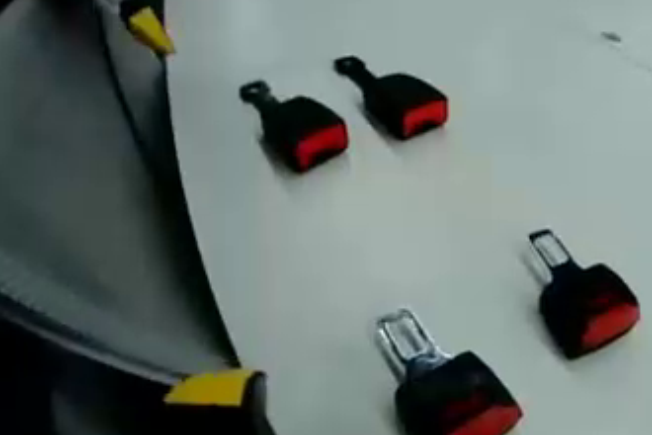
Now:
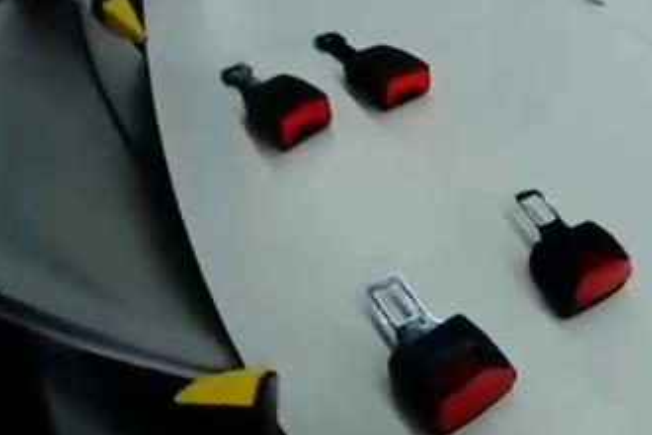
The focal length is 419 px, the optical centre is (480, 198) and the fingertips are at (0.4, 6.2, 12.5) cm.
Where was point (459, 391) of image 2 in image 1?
[464, 426]
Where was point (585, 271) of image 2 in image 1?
[594, 314]
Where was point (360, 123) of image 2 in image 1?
[377, 151]
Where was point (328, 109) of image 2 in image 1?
[345, 135]
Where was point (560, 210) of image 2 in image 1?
[572, 251]
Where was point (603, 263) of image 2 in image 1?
[612, 307]
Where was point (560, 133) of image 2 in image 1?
[573, 172]
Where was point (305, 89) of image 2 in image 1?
[323, 113]
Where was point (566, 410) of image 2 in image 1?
out of view
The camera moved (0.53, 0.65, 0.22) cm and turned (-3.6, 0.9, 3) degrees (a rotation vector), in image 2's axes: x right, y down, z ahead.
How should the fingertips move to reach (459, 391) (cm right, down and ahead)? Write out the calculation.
Match in image 1: (464, 426)
Lens distortion: too large to triangulate
Depth: about 17.4 cm
Right of the camera: about -1.0 cm
Down from the camera: about 8.7 cm
Offset = (right, down, depth) - fingertips = (-1.0, 8.7, 17.4) - (0.4, 6.2, 12.5) = (-1.4, 2.5, 4.9) cm
If I closed now, would that point be between the fingertips? no
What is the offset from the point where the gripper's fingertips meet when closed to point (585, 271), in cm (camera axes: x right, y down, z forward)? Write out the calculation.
Match in image 1: (594, 314)
Lens distortion: small
Corrected for the turn = (594, 314) rotated by (3.6, -0.9, -3) degrees = (590, 280)
Disparity in y = 280 - 271 = 9 px, too small to triangulate
Depth: about 22.5 cm
Right of the camera: about 5.8 cm
Down from the camera: about 4.1 cm
Offset = (right, down, depth) - fingertips = (5.8, 4.1, 22.5) - (0.4, 6.2, 12.5) = (5.4, -2.1, 10.0) cm
If I closed now, would that point be between the fingertips? no
